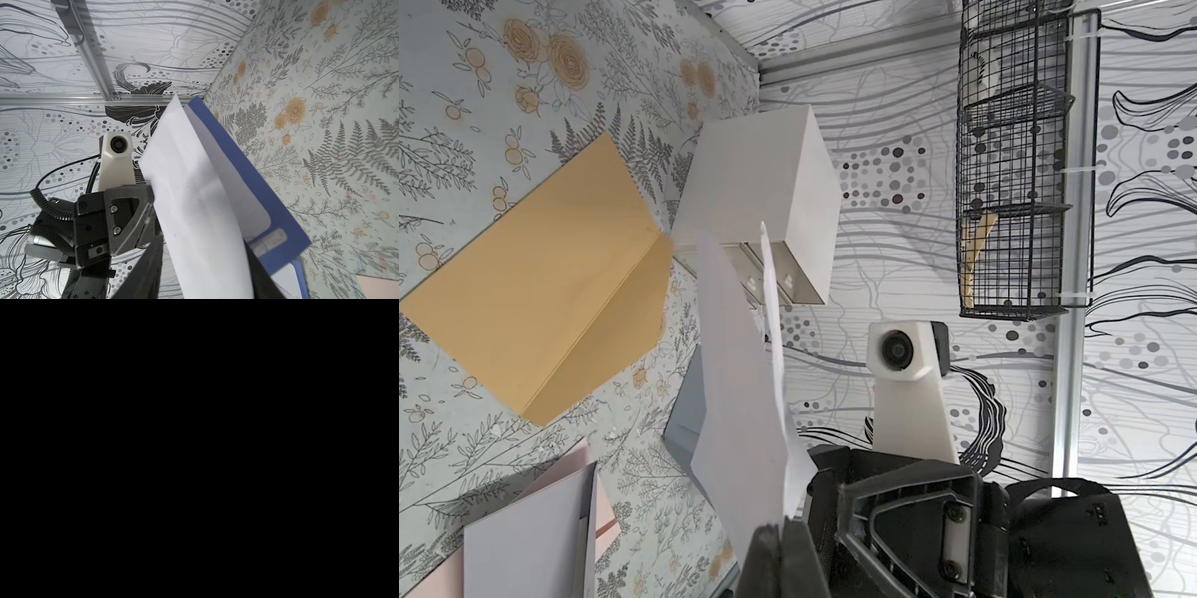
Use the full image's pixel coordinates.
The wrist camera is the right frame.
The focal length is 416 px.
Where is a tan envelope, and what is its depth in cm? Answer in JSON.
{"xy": [547, 291], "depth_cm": 33.6}
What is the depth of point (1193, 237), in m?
0.518
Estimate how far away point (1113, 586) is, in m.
0.204
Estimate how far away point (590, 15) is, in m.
0.366
